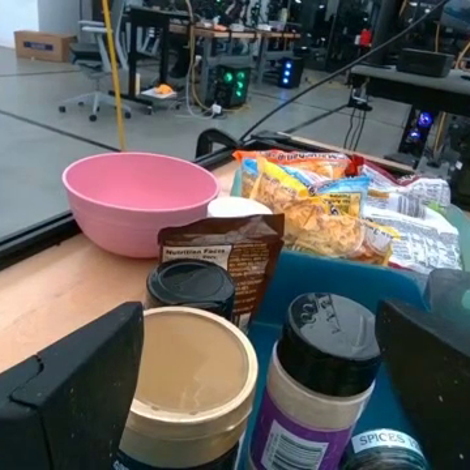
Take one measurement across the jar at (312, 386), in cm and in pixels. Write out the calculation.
Actual size ≈ 4.2 cm
Edge pixels: (269, 374), (366, 401)
Size in the image = √((366 - 269)² + (401 - 374)²) = 101 px
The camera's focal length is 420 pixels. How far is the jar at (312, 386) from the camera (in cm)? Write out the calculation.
Distance = focal length × actual size / size in the image = 420 × 4.2 / 101 = 17.5 cm
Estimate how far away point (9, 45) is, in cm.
639.0
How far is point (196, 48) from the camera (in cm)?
480.1
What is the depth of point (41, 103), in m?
4.41
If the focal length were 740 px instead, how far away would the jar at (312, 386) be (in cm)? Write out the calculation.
Distance = focal length × actual size / size in the image = 740 × 4.2 / 101 = 30.8 cm
